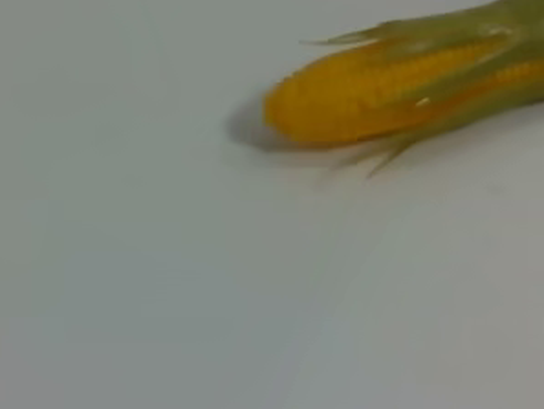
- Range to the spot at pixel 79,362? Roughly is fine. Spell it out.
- Fifteen inches
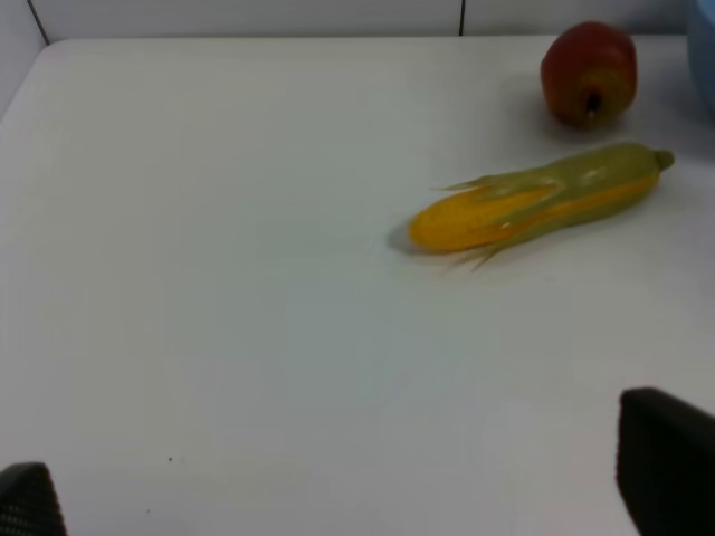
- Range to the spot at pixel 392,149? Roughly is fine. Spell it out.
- Twenty inches
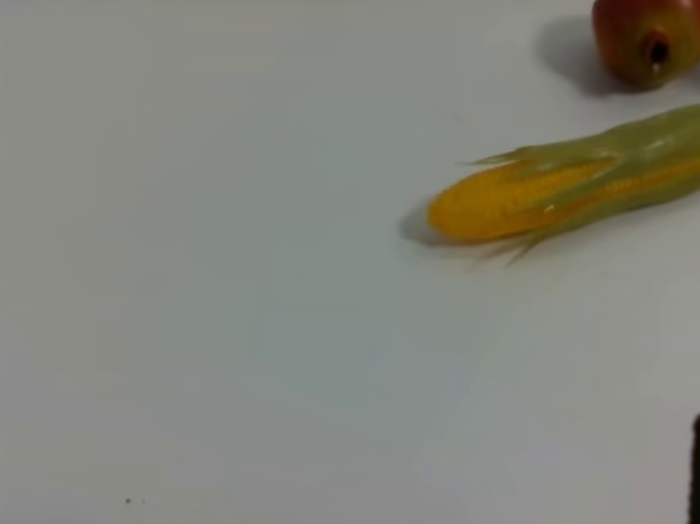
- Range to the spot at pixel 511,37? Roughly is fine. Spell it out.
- Twenty-two inches
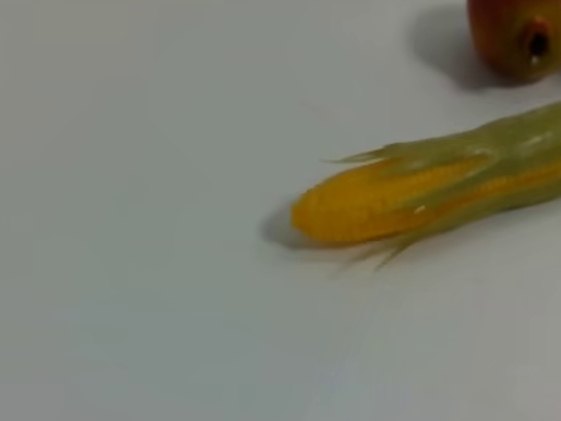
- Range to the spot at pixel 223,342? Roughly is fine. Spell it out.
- Sixteen inches
